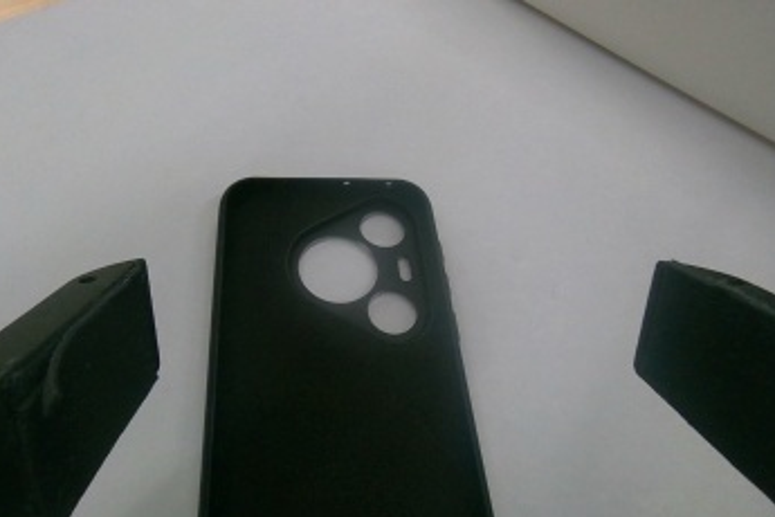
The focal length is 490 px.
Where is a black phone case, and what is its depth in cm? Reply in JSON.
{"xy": [342, 446], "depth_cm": 14.3}
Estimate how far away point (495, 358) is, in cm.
16.5
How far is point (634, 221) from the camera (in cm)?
20.7
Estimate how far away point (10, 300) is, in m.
0.156
